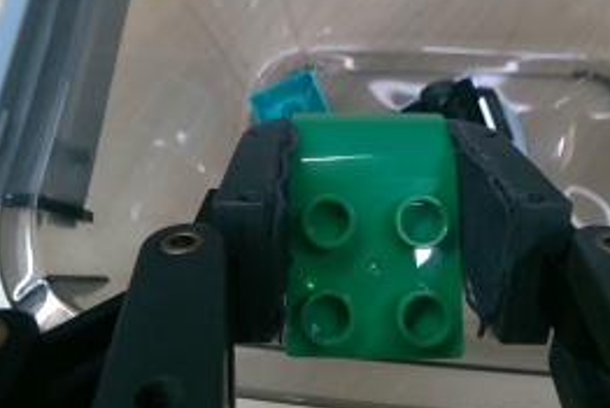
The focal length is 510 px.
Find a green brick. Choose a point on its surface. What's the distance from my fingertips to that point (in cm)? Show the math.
Where the fingertips would meet: at (368, 171), depth ≈ 11.4 cm
Green brick: at (376, 280), depth ≈ 9.2 cm
Forward = object depth − fingertip depth = 9.2 − 11.4 = -2.2 cm
Right of the fingertips ≈ 0.0 cm
Down from the fingertips ≈ 1.9 cm
Total distance = √(forward² + right² + down²) = √((-2.2)² + 0.0² + 1.9²) = 2.9 cm
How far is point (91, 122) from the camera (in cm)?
13.9
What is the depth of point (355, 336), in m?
0.09
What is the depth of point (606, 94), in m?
0.25
